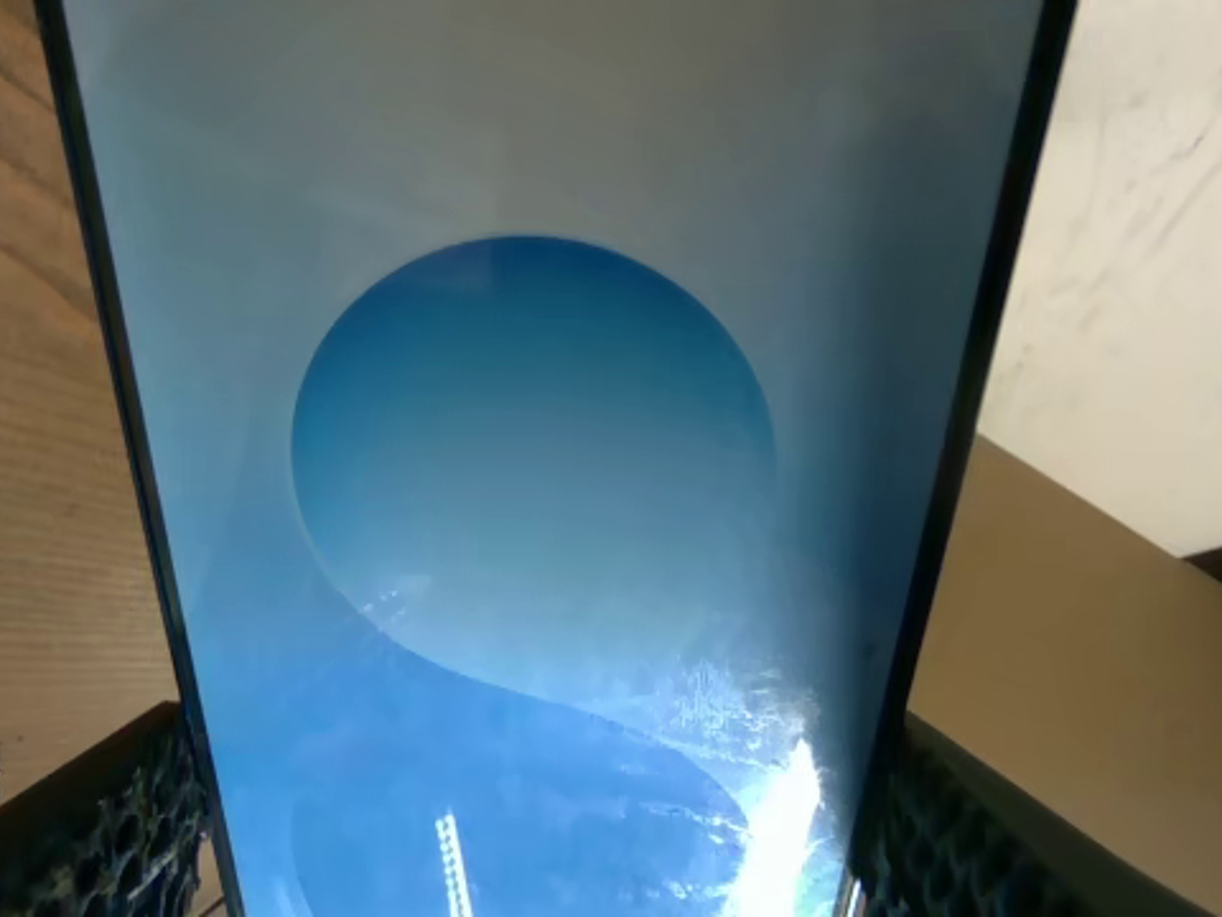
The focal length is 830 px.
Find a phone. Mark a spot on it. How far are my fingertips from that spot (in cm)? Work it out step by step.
Where the fingertips would meet: at (535, 753), depth ≈ 9.5 cm
Phone: at (551, 263), depth ≈ 6.9 cm
Forward = object depth − fingertip depth = 6.9 − 9.5 = -2.6 cm
Right of the fingertips ≈ 0.2 cm
Down from the fingertips ≈ -5.0 cm
Total distance = √(forward² + right² + down²) = √((-2.6)² + 0.2² + (-5.0)²) = 5.6 cm
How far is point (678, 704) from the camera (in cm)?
8.3
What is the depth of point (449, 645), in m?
0.083
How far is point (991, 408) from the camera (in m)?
0.842
